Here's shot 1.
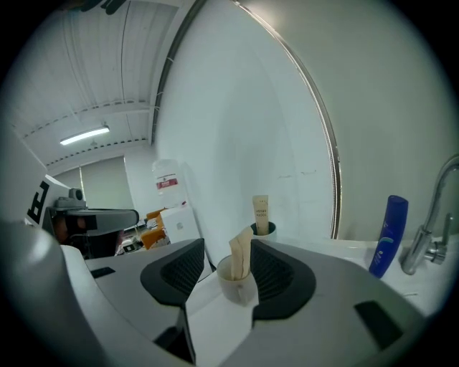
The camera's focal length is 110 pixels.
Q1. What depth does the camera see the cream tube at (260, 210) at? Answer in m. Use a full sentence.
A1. The distance between the lens and the cream tube at (260, 210) is 0.301 metres.

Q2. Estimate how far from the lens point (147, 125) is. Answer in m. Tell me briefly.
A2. The range from the camera to point (147, 125) is 2.248 metres.

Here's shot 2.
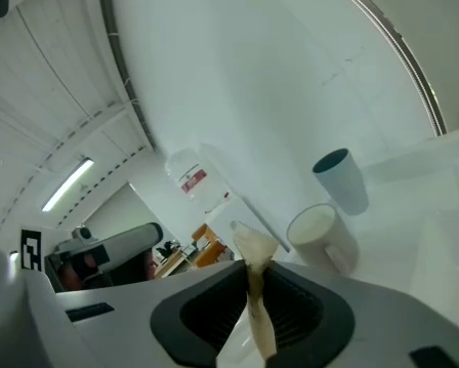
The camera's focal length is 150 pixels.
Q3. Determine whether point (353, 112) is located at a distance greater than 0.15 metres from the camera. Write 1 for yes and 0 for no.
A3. 1

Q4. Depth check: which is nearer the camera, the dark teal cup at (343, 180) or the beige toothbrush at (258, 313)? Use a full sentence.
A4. Looking at the dark teal cup at (343, 180) and the beige toothbrush at (258, 313), the camera sits closer to the beige toothbrush.

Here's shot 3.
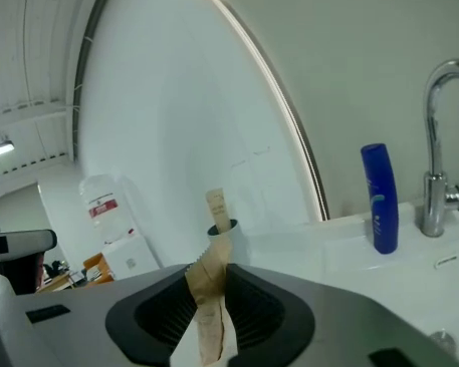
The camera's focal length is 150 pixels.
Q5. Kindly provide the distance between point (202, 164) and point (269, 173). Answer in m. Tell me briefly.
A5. As the crow flies, point (202, 164) to point (269, 173) is 0.209 metres.

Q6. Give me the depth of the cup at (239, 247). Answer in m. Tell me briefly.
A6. The camera depth at the cup at (239, 247) is 0.318 metres.

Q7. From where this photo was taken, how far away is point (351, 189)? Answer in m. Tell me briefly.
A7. Point (351, 189) sits 0.368 metres from the camera.

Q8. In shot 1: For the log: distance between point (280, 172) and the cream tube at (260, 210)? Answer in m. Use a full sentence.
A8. The actual distance between point (280, 172) and the cream tube at (260, 210) is close to 0.131 metres.

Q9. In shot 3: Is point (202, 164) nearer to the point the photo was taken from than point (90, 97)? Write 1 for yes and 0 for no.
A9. 1

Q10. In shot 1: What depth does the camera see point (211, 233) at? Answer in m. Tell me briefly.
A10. The z-distance from the camera to point (211, 233) is 0.820 metres.

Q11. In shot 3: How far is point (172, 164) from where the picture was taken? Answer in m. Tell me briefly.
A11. The distance from the camera to point (172, 164) is 0.538 metres.

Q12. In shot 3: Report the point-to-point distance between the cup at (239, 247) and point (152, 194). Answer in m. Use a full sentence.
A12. Taking depth into account, the cup at (239, 247) and point (152, 194) are 0.563 metres apart.

